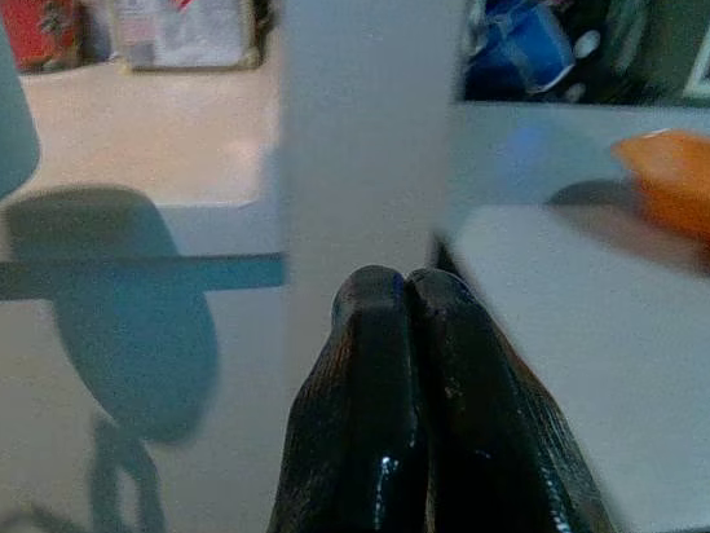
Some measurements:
Depth-wise, which is further back, the point at (555, 39) or the point at (517, 326)? Answer: point at (555, 39)
Tell me the distance between the camera and the point at (699, 299). (in cm) Answer: 40.6
Need depth of the point at (192, 214) from the camera. (in cm) Answer: 29.2
The point at (158, 308) is how far from the camera? (in cm) Answer: 33.9
Need depth of the point at (662, 331) from the camera. (in cm) Answer: 37.2
Camera distance of the point at (303, 176)? (in cm) Answer: 29.5
